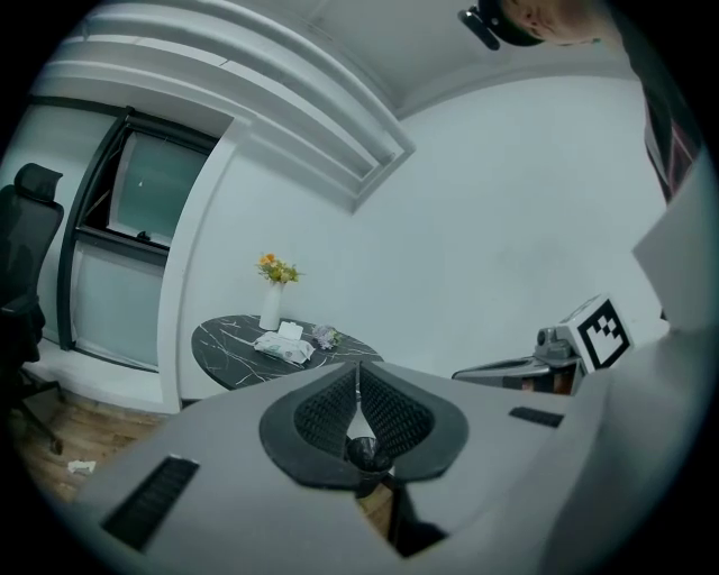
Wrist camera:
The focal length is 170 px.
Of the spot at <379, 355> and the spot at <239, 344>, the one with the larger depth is the spot at <379, 355>.
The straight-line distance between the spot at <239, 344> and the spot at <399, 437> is 0.645 m.
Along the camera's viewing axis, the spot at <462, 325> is 0.626 m out.
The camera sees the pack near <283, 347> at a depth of 0.520 m.
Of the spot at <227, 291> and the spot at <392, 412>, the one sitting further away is the spot at <227, 291>.
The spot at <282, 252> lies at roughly 1.019 m from the camera.
